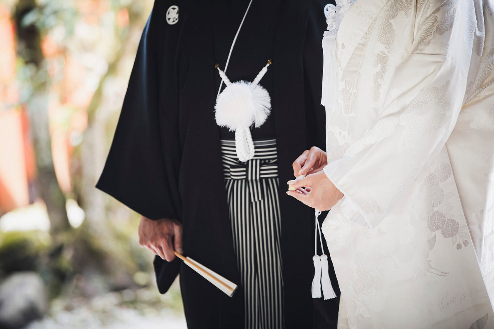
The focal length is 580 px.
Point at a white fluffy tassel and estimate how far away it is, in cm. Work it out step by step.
Position in the image: (243, 110)
Edges: (241, 160), (244, 81)
Size in pixels = √((244 - 241)² + (160 - 81)²) = 79 px
Actual size ≈ 20.0 cm
Depth = focal length · actual size / size in pixels = 580 · 20.0 / 79 = 146.8 cm
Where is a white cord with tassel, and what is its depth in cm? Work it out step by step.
Position in the image: (321, 268)
Edges: (316, 209), (325, 300)
Size in pixels = √((325 - 316)² + (300 - 209)²) = 91 px
Actual size ≈ 21.9 cm
Depth = focal length · actual size / size in pixels = 580 · 21.9 / 91 = 139.6 cm
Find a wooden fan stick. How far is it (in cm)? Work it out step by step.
Position in the image: (209, 275)
Edges: (173, 252), (234, 291)
Size in pixels = √((234 - 173)² + (291 - 252)²) = 72 px
Actual size ≈ 18.7 cm
Depth = focal length · actual size / size in pixels = 580 · 18.7 / 72 = 150.6 cm
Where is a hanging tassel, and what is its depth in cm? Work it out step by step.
Position in the image: (329, 61)
Edges: (328, 106), (331, 5)
Size in pixels = √((331 - 328)² + (106 - 5)²) = 101 px
Actual size ≈ 22.6 cm
Depth = focal length · actual size / size in pixels = 580 · 22.6 / 101 = 129.8 cm
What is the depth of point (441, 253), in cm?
116.5
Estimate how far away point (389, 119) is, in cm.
114.4
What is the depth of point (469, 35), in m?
1.132
